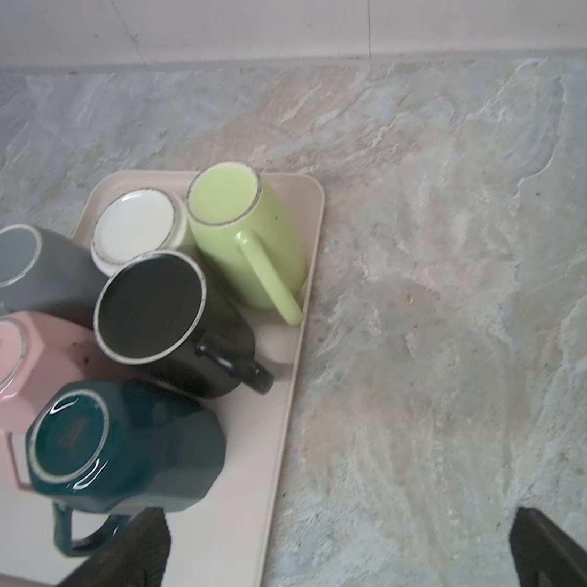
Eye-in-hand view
To bring the pink mug at pixel (3, 367) to the black mug at pixel (159, 311), is the motion to the right or to the left in the image? Answer: right
I need the image direction: is the black mug at pixel (159, 311) up or down from the teal mug at pixel (108, 445) in this shot? Answer: up
From the camera's view, is my hand to the left of the teal mug at pixel (108, 445)? Reply YES or NO. Answer: NO
